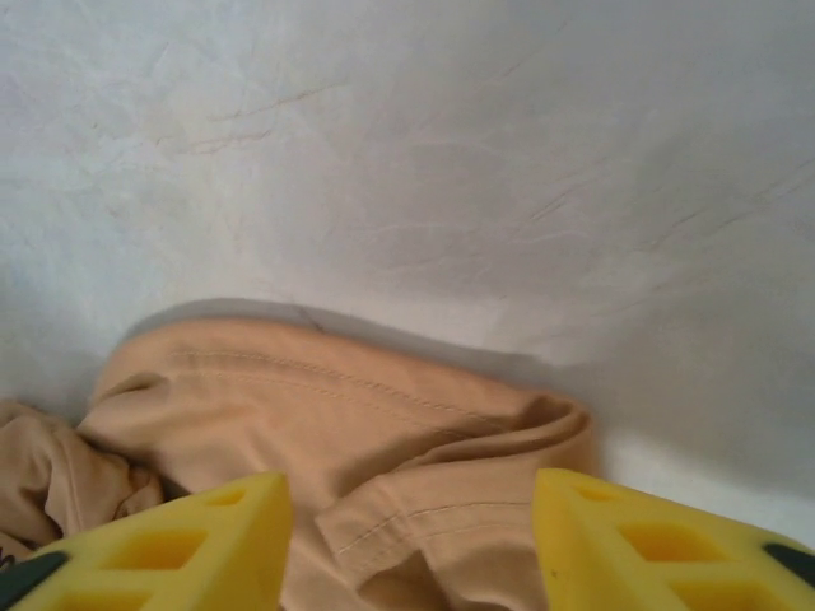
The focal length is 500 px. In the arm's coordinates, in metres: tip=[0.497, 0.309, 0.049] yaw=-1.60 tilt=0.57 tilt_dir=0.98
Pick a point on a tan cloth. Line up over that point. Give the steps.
Tan cloth: pixel (411, 457)
Going straight down, the gripper lands at: (466, 439)
Offset right in the picture: about -0.015 m
Offset up in the picture: about -0.008 m
Picture right, in the arm's axes = (cos(yaw), sin(yaw)) = (cos(-1.60), sin(-1.60)) = (-0.029, -1.000)
Picture up, in the arm's axes = (-sin(yaw), cos(yaw)) = (1.000, -0.029)
Move = offset right * picture right + offset up * picture up = -0.015 * (-0.029, -1.000) + (-0.008) * (1.000, -0.029) = (-0.008, 0.015) m
Target = tip + move = (0.497, 0.309) + (-0.008, 0.015) = (0.489, 0.324) m
Length of the move = sqrt((-0.008)^2 + 0.015^2) = 0.017 m
Lined up before moving (within 0.02 m)? 0.017 < 0.02, so yes
